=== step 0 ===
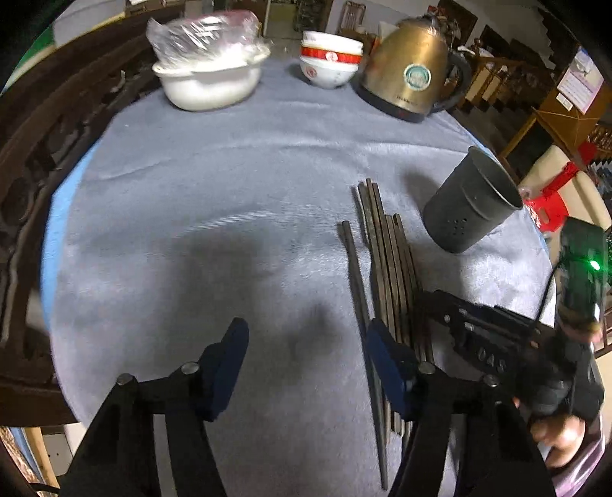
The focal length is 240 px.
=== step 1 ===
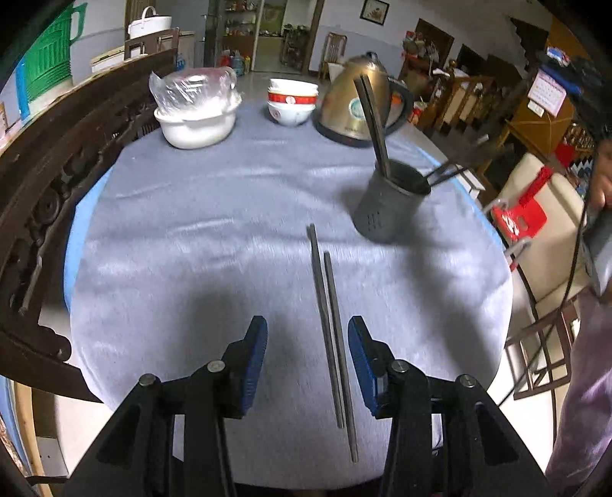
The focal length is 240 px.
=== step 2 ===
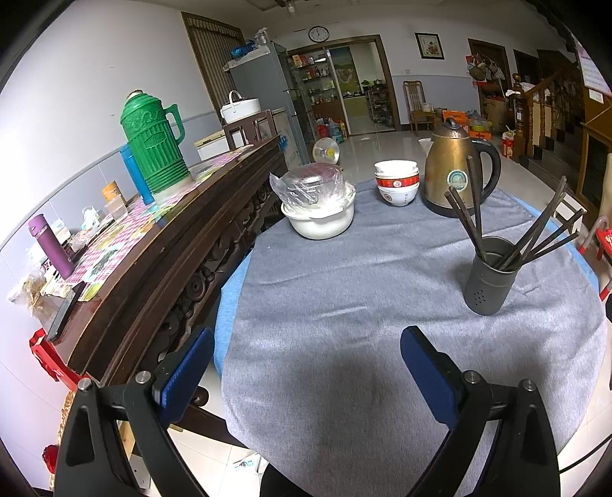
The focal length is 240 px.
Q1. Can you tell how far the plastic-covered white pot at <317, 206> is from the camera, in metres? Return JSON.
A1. {"value_m": 0.490}

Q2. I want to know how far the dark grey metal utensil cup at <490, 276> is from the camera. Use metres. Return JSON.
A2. {"value_m": 0.247}

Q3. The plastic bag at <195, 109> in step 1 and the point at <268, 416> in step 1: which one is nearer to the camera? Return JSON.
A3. {"value": "point at <268, 416> in step 1"}

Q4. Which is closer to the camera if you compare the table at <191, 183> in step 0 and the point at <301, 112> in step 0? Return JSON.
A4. {"value": "table at <191, 183> in step 0"}

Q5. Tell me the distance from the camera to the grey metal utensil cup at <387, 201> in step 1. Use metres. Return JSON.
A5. {"value_m": 0.270}

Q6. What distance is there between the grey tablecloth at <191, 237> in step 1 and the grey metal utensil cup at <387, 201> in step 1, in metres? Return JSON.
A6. {"value_m": 0.250}

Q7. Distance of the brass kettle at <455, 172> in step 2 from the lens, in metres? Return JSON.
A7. {"value_m": 0.424}

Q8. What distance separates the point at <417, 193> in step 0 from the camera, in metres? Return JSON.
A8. {"value_m": 0.263}

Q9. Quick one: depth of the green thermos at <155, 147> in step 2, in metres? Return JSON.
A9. {"value_m": 0.452}

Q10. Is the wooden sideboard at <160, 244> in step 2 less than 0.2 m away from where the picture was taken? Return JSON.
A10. {"value": false}

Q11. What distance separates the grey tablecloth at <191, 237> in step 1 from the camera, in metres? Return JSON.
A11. {"value_m": 0.277}

